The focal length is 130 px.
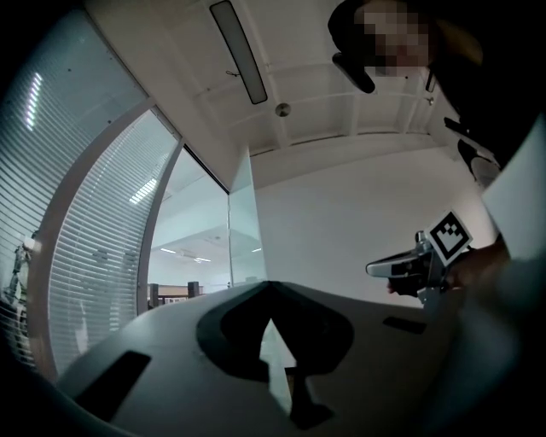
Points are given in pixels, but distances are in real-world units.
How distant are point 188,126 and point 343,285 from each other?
2.369 m

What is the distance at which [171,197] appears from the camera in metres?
2.945

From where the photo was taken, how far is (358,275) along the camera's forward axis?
3.991 ft

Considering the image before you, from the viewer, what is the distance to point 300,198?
1.779m

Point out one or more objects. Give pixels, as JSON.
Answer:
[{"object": "long ceiling light", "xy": [240, 50]}]

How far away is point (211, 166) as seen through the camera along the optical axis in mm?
1348

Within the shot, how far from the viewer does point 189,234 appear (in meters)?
2.260

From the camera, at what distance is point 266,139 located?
244.0 centimetres

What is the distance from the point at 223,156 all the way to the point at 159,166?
125.5cm

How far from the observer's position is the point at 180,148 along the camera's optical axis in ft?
2.935

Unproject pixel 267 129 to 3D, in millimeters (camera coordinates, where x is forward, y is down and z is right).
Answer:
(2239, -1752, -101)

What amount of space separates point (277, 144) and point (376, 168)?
1955 millimetres

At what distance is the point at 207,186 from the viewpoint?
2668 millimetres

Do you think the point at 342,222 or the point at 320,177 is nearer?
the point at 342,222

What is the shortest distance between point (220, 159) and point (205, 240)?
1.612 meters

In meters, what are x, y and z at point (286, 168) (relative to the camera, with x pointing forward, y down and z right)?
(2.248, -0.903, 0.249)

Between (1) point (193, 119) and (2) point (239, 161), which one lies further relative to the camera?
(2) point (239, 161)

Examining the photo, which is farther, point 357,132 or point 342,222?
point 357,132
